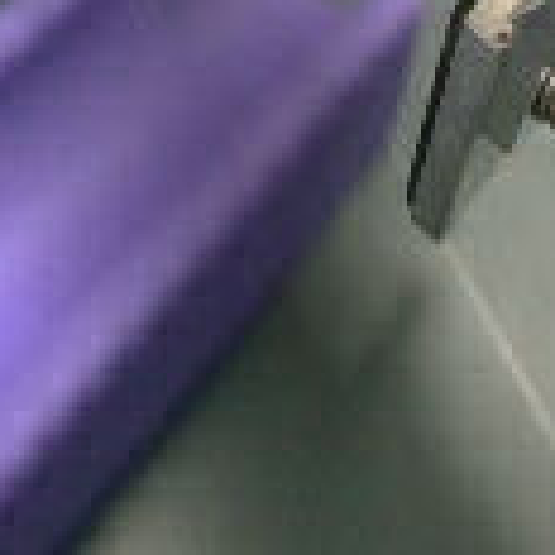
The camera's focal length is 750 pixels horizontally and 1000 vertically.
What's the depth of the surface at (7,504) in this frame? 10.9 cm
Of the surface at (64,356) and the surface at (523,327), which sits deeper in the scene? the surface at (523,327)
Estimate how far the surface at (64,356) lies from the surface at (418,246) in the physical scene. 8.2 cm
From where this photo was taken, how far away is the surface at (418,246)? 16.4 cm
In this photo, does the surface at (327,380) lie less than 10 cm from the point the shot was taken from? no
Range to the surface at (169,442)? 14.5 cm
